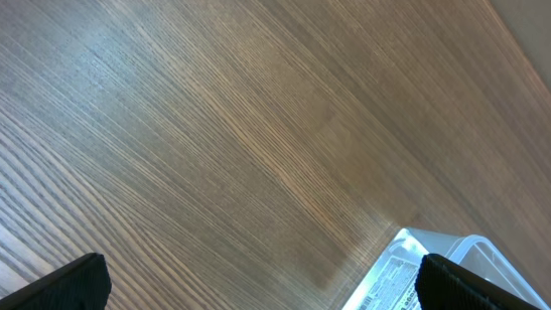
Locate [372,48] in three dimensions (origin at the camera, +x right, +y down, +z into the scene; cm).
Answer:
(11.2, -12.3, 38.2)

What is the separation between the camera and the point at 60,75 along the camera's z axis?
0.28 meters

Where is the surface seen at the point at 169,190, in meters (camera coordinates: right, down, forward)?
(-0.100, 0.034, 0.306)

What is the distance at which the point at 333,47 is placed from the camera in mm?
365

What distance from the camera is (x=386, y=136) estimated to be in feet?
1.27

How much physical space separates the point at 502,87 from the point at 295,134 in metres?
0.31

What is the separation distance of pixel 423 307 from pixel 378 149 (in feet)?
0.99

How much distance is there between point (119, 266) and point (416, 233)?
31.7 cm

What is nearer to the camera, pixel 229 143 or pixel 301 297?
pixel 229 143

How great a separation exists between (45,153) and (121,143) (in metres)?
0.06

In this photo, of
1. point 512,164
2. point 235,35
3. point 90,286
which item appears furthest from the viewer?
point 512,164

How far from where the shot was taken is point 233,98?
32.7 cm

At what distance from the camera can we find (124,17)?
29.3 cm

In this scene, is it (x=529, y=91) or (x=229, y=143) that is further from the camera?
(x=529, y=91)

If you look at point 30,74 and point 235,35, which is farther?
point 235,35

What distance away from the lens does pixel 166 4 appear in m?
0.31

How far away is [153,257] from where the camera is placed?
0.30 m

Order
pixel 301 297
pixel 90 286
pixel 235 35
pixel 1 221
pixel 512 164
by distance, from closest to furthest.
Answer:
pixel 90 286 < pixel 1 221 < pixel 235 35 < pixel 301 297 < pixel 512 164

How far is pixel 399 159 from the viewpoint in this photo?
1.292 ft

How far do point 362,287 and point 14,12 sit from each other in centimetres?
42.6

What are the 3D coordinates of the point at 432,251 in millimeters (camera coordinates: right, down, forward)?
(157, 96, 330)

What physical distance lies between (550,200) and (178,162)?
0.53 meters

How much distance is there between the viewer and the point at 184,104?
311 mm
